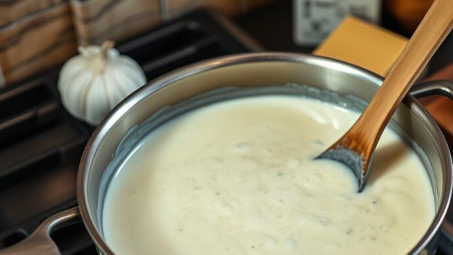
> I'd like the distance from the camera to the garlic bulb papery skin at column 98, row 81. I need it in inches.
36.0 in
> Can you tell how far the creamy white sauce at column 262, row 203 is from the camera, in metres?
0.804 m
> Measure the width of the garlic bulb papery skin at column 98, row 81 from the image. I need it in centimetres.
6.2 cm
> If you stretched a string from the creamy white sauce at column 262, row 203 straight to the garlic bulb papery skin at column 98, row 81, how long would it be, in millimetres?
187 mm
